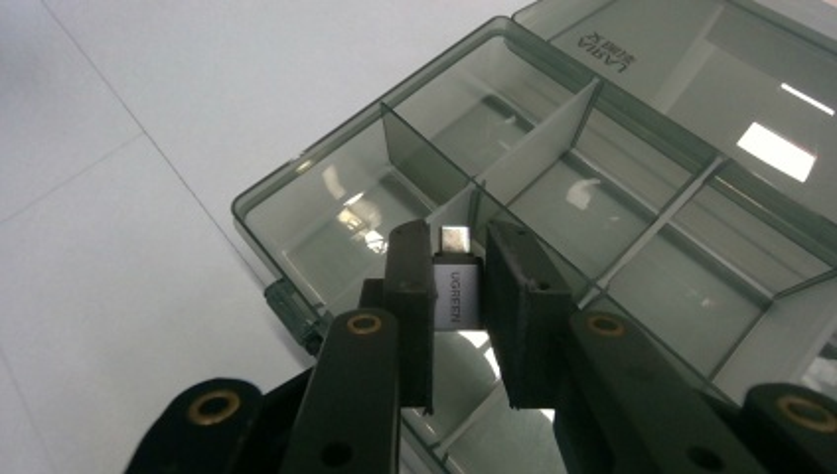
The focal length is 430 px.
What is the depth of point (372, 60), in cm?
22.1
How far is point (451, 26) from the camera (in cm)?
22.9
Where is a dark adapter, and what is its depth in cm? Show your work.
Location: (456, 267)
Edges: (457, 228), (457, 328)
Span in the image = 328 − 228 = 100 px
Real span ≈ 2.3 cm
Depth = focal length × real span / span in the image = 430 × 2.3 / 100 = 9.9 cm
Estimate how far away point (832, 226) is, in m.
0.12
